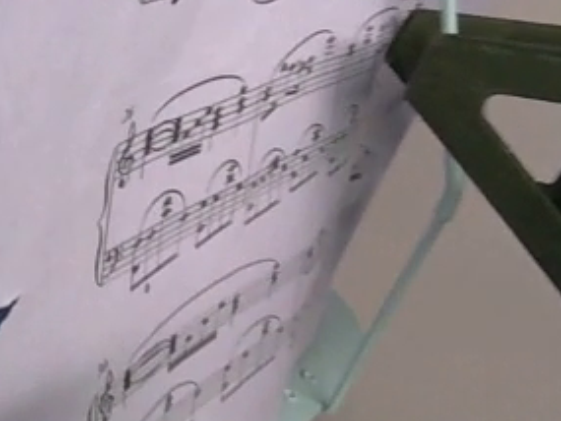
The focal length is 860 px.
Point (121, 166) vs point (241, 183), which is nearer the lens? point (121, 166)
Say whether point (552, 360) is located less than 20 inches from the camera that shot this. No
Can you tell how far point (388, 337) is from the camera, in inches? Just the number. 32.7
Compute the depth of point (313, 154) in camera coordinates. (Unit: inches) Just the number. 7.5
